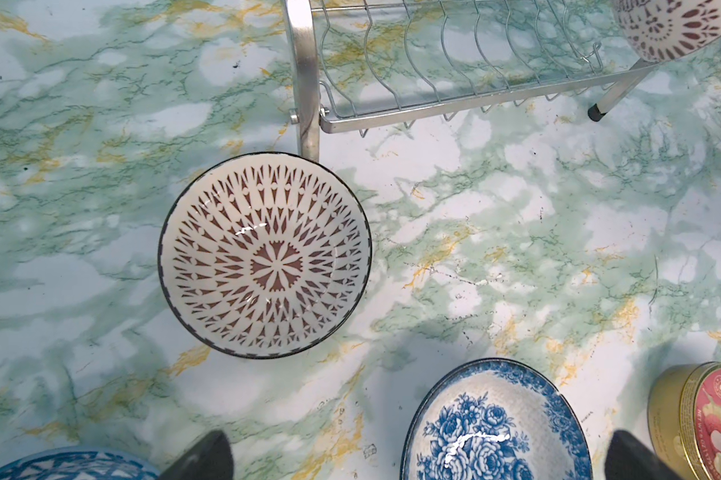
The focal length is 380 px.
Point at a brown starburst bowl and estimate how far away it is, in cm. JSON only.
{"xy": [265, 233], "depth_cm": 26.5}
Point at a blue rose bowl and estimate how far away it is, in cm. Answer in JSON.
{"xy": [494, 460], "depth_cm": 26.5}
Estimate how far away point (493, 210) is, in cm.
34.4
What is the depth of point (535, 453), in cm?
26.1
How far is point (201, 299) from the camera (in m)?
0.225
